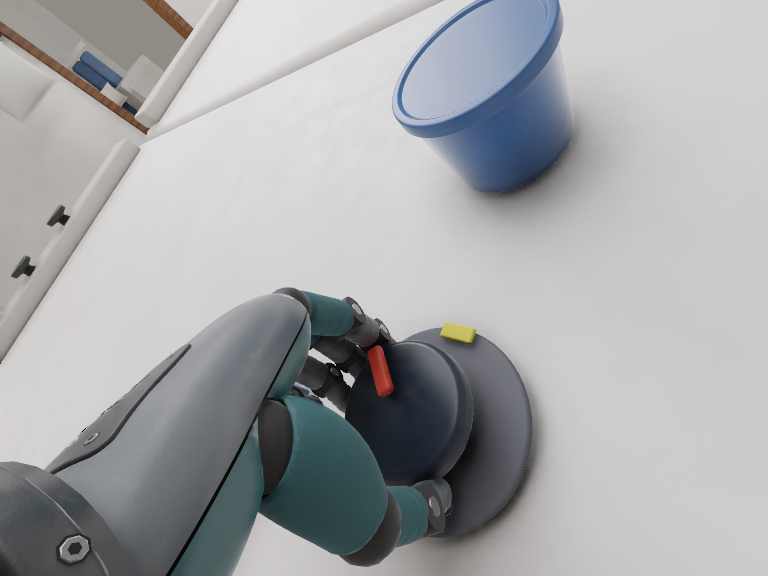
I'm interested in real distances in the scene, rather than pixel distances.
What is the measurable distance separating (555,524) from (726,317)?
0.109 metres

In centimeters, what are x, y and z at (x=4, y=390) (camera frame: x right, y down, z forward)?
(-86.4, 23.3, 87.6)

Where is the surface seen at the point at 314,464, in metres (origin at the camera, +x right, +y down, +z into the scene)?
(-0.017, 0.042, 0.092)

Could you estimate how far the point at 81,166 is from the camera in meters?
2.608

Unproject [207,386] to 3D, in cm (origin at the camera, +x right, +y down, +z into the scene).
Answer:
(-4.0, 2.2, 8.6)

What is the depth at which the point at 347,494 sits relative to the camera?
0.097 m

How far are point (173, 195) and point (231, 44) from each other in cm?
60.5

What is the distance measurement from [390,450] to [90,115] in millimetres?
3383

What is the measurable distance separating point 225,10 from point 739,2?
1.570 meters

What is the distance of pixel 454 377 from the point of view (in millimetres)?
169

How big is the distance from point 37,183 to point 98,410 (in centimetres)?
282.0

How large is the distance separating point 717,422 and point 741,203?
0.097 m

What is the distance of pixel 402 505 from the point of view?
0.404 feet

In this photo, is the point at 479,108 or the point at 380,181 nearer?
the point at 479,108

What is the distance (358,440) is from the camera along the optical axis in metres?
0.105

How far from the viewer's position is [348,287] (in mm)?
306

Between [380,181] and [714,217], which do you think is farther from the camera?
[380,181]

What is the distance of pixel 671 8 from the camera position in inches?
9.36

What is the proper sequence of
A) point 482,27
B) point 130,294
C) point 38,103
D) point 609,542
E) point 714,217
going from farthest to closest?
point 38,103 → point 130,294 → point 482,27 → point 714,217 → point 609,542

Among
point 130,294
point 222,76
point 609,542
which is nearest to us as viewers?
point 609,542

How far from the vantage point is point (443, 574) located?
0.176 m

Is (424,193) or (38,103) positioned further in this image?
(38,103)

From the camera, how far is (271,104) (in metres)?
0.627
